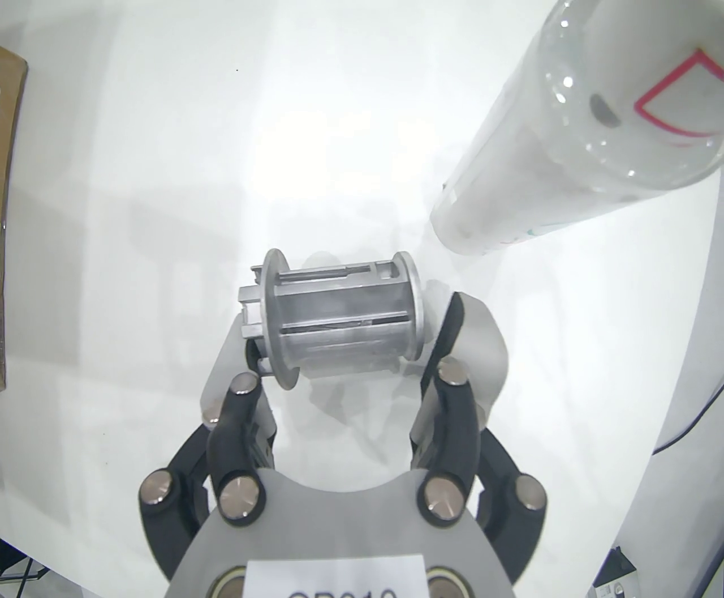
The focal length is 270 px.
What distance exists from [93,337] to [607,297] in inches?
10.91

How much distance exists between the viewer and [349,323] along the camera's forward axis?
0.347 ft

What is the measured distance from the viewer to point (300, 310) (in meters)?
0.10

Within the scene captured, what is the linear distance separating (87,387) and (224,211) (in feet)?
0.46

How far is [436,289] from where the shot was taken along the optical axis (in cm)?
13.2

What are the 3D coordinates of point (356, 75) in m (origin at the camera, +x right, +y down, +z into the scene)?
(0.001, -0.106, 0.127)

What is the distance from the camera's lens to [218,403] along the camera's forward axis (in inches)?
3.32

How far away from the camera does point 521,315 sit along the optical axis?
129 millimetres

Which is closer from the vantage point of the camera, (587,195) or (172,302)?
(587,195)

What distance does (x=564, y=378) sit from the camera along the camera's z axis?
12.9cm

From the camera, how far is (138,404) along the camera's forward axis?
156 mm

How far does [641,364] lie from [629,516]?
8.5 centimetres

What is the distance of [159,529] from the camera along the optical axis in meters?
0.06

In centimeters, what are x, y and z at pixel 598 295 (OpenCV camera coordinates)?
(11.6, 0.0, 12.4)

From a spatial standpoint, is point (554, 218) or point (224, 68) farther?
point (224, 68)

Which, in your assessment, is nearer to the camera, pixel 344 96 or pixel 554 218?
pixel 554 218

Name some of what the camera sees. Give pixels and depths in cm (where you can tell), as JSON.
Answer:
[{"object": "white plastic bottle", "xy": [578, 131]}, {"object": "grey metal spool", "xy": [338, 323], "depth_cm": 10.6}]

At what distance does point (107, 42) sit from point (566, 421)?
0.33 metres
